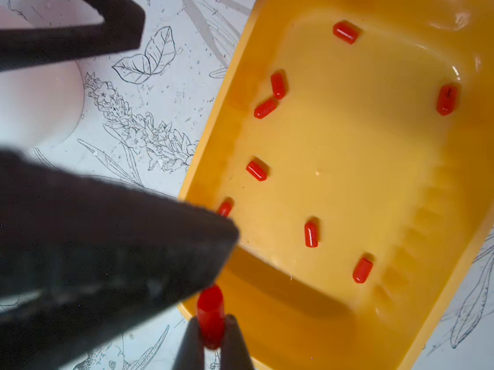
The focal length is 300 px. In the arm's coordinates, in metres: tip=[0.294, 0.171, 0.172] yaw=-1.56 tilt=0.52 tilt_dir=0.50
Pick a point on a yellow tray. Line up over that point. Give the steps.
Yellow tray: pixel (405, 178)
Spot straight below the gripper: (262, 227)
Gap right in the picture ≈ 0.105 m
Gap up in the picture ≈ 0.040 m
Picture right, in the arm's axes = (cos(yaw), sin(yaw)) = (cos(-1.56), sin(-1.56)) = (0.011, -1.000)
Picture up, in the arm's axes = (-sin(yaw), cos(yaw)) = (1.000, 0.011)
Move = gap right × picture right + gap up × picture up = 0.105 × (0.011, -1.000) + 0.040 × (1.000, 0.011) = (0.041, -0.105) m
Target = tip + move = (0.294, 0.171) + (0.041, -0.105) = (0.335, 0.066) m
Distance to move = √(0.041² + (-0.105)²) = 0.113 m
Lined up before moving (within 0.02 m)? 0.113 ≥ 0.02, so no
